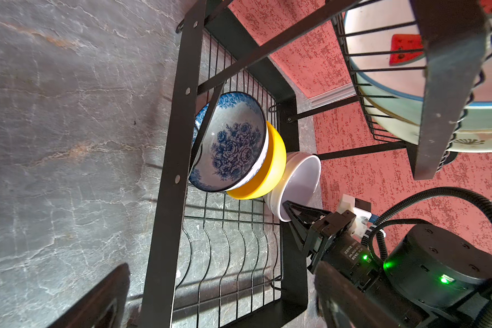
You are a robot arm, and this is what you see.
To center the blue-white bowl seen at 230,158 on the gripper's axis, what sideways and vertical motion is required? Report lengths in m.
0.015 meters to the right, then 0.021 meters down
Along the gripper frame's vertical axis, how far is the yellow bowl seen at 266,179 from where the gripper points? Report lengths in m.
0.035 meters down
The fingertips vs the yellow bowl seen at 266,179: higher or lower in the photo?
lower
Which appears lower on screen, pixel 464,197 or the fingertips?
the fingertips
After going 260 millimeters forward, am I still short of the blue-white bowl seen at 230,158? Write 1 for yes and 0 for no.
0
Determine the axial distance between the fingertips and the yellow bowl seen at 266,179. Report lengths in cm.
14.7 centimeters
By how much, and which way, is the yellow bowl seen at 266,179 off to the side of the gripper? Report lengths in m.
0.059 meters to the right
